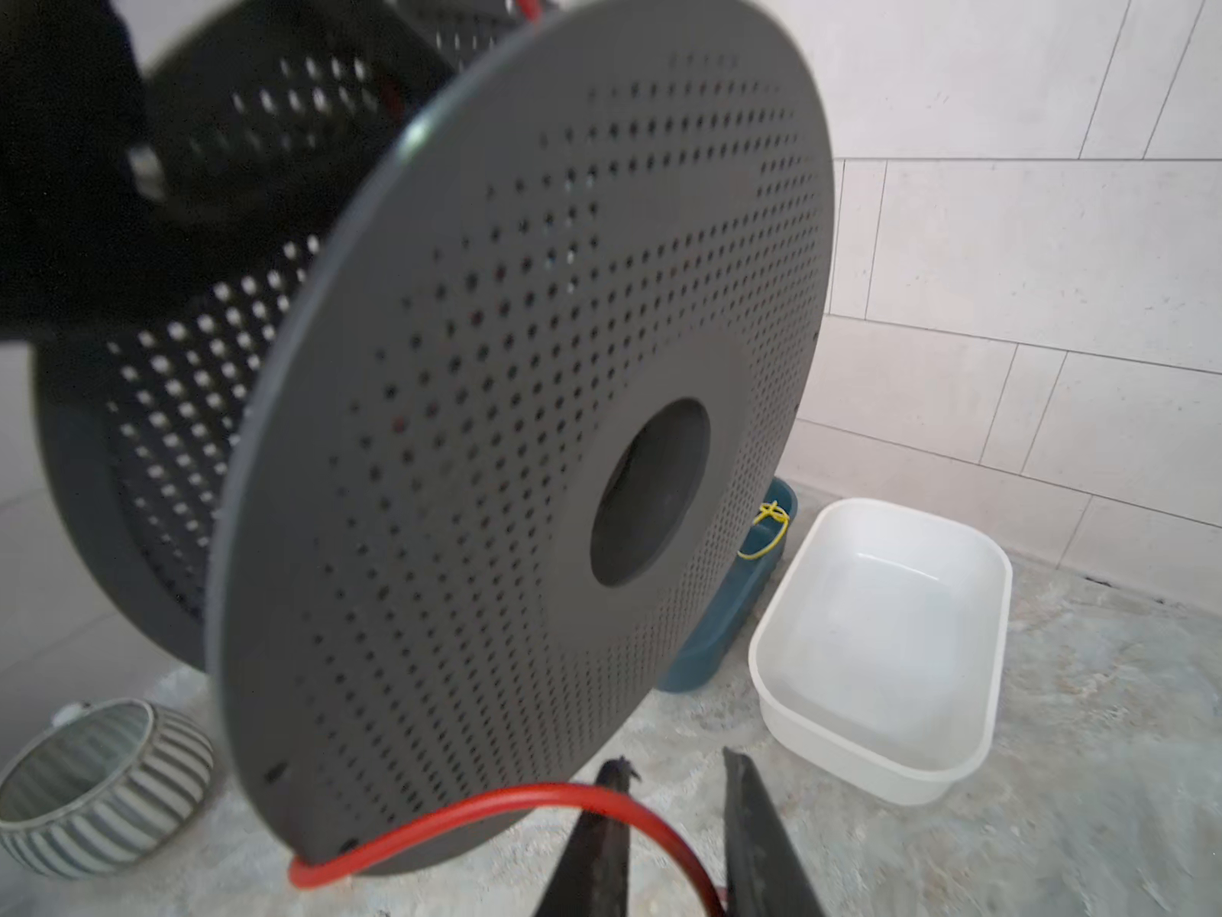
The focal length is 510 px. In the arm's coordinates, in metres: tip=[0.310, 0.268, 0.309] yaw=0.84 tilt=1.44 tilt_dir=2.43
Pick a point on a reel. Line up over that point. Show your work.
Reel: at (527, 398)
Spot straight below the gripper: below the image
Offset right in the image ≈ -0.018 m
Offset up in the image ≈ 0.028 m
Image right, in the arm's axes = (cos(yaw), sin(yaw)) = (cos(0.84), sin(0.84)) = (0.667, 0.745)
Image up, in the arm's axes = (-sin(yaw), cos(yaw)) = (-0.745, 0.667)
Move = offset right × image right + offset up × image up = -0.018 × (0.667, 0.745) + 0.028 × (-0.745, 0.667) = (-0.033, 0.005) m
Goal = tip + move = (0.310, 0.268) + (-0.033, 0.005) = (0.277, 0.273) m
Distance to move = √((-0.033)² + 0.005²) = 0.033 m
Already lined up (within 0.02 m)? 0.033 ≥ 0.02, so no
